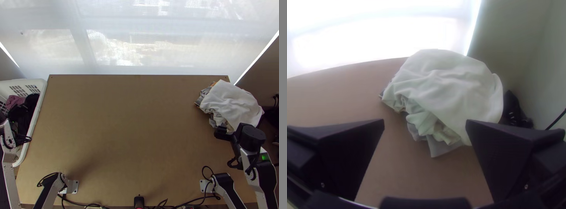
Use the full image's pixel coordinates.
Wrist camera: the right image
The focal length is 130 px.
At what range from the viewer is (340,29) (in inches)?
20.81

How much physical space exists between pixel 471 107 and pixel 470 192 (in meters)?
0.20

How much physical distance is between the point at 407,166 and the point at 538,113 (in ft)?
5.23

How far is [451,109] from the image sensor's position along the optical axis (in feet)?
0.79

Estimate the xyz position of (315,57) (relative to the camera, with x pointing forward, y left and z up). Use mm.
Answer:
(587, 708, 272)

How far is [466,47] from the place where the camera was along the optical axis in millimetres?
817

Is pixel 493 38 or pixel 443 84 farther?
pixel 493 38

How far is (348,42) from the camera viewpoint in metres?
0.60

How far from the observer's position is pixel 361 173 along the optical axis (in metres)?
0.07

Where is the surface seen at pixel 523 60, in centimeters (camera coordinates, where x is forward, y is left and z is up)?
(105.0, -100.9, 42.4)

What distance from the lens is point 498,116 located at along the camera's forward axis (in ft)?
0.82

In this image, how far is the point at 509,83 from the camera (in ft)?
4.26

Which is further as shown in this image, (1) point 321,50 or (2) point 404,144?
(1) point 321,50

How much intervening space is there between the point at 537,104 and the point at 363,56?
174.3 centimetres

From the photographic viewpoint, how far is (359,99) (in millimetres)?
380

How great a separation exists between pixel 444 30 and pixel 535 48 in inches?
43.26

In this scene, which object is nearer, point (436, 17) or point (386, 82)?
point (386, 82)
